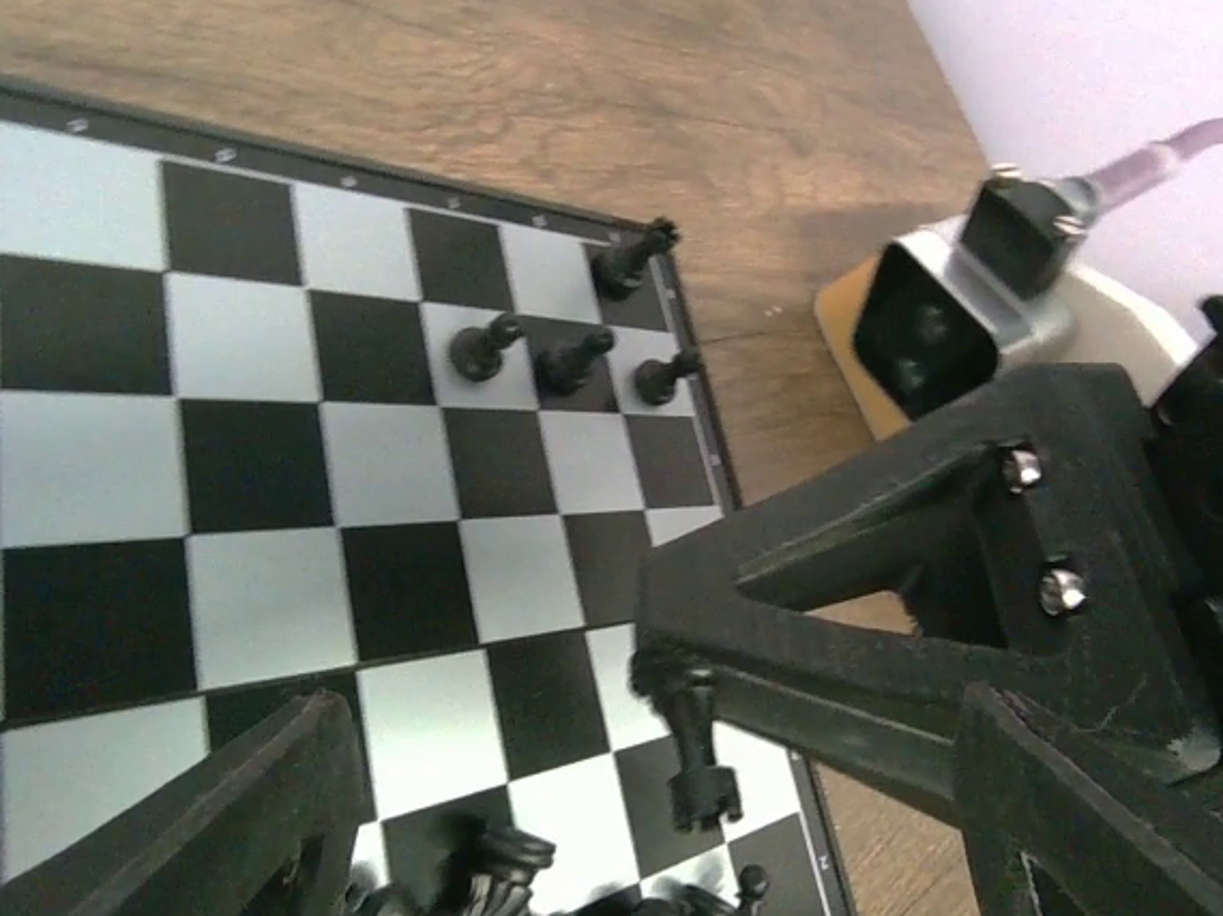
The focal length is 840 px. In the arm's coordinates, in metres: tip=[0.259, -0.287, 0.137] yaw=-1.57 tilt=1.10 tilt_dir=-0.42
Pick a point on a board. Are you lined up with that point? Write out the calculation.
Board: at (241, 494)
Going straight down, the gripper lands at: (319, 818)
Offset right in the picture ≈ -0.030 m
Offset up in the picture ≈ 0.064 m
Picture right, in the arm's axes = (cos(yaw), sin(yaw)) = (cos(-1.57), sin(-1.57)) = (0.001, -1.000)
Picture up, in the arm's axes = (-sin(yaw), cos(yaw)) = (1.000, 0.001)
Move = offset right × picture right + offset up × picture up = -0.030 × (0.001, -1.000) + 0.064 × (1.000, 0.001) = (0.064, 0.030) m
Target = tip + move = (0.259, -0.287) + (0.064, 0.030) = (0.323, -0.257) m
Length of the move = √(0.064² + 0.030²) = 0.071 m
Lined up (within 0.02 m)? 0.071 ≥ 0.02, so no
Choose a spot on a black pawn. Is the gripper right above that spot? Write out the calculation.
Black pawn: at (475, 350)
Going straight down, the gripper lands at: (319, 818)
Offset right in the picture ≈ 0.017 m
Offset up in the picture ≈ 0.118 m
Picture right, in the arm's axes = (cos(yaw), sin(yaw)) = (cos(-1.57), sin(-1.57)) = (0.001, -1.000)
Picture up, in the arm's axes = (-sin(yaw), cos(yaw)) = (1.000, 0.001)
Move = offset right × picture right + offset up × picture up = 0.017 × (0.001, -1.000) + 0.118 × (1.000, 0.001) = (0.118, -0.017) m
Target = tip + move = (0.259, -0.287) + (0.118, -0.017) = (0.377, -0.304) m
Length of the move = √(0.118² + (-0.017)²) = 0.119 m
Lined up (within 0.02 m)? 0.119 ≥ 0.02, so no
